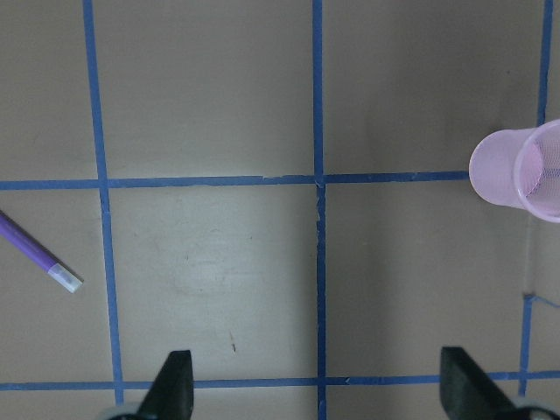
planar end effector move to the purple pen (meters; count left and up as positive): +0.32, +0.00
the purple pen approach-axis distance ahead of gripper (meters): 0.29
